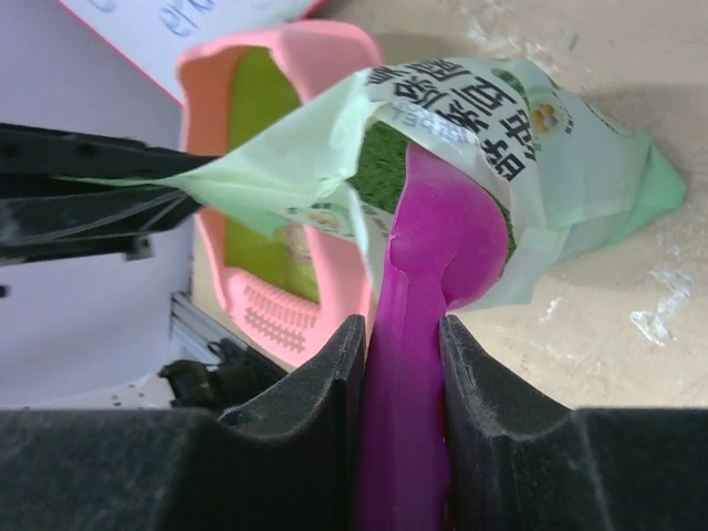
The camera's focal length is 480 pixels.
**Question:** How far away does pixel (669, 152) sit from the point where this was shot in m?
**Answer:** 0.332

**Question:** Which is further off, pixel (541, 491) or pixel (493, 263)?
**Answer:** pixel (493, 263)

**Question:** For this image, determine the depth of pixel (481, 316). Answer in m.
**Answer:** 0.465

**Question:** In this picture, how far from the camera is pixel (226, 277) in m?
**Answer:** 0.631

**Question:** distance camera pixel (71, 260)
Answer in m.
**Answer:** 0.843

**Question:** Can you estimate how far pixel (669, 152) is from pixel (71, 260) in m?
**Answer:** 0.867

